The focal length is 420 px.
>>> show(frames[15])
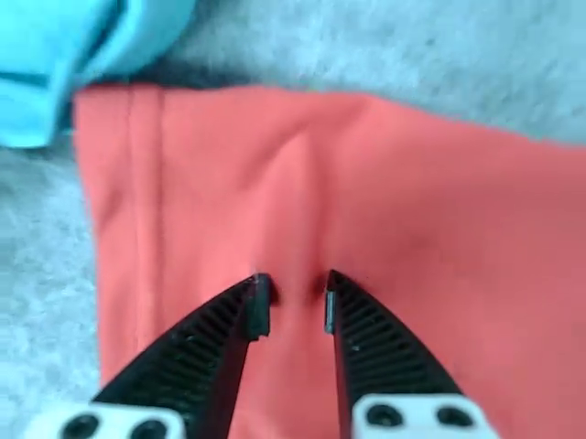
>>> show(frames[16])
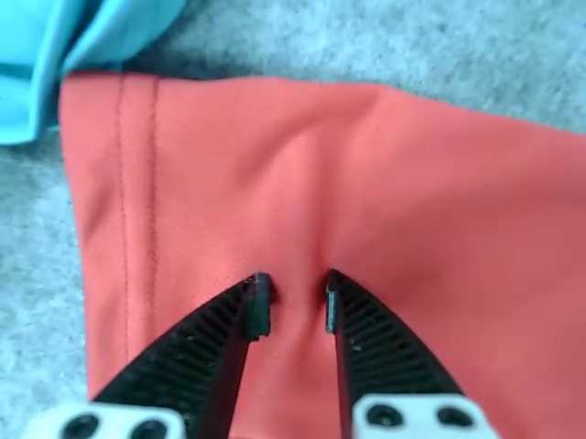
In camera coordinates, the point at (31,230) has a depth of 0.12 metres.
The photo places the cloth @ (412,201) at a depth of 0.11 metres.
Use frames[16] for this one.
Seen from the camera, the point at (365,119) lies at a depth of 0.11 metres.
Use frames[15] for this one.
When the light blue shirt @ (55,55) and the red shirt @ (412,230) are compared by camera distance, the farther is the red shirt.
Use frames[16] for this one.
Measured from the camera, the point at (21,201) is 0.11 metres away.
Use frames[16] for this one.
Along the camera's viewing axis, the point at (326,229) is 0.12 metres out.
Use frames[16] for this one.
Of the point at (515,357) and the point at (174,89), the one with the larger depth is the point at (515,357).
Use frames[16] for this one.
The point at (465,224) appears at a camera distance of 0.12 metres.
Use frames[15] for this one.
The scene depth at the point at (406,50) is 0.11 metres.
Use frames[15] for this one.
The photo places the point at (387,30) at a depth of 0.11 metres.
